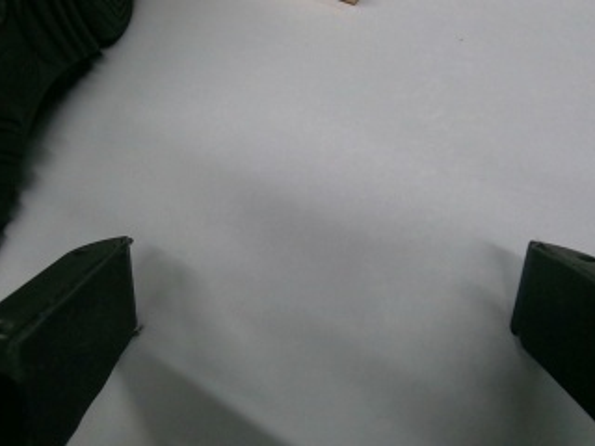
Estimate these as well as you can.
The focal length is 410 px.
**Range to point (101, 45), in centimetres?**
About 13.8cm.

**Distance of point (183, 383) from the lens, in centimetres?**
Close to 9.3cm.

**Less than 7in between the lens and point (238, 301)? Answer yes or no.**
Yes.

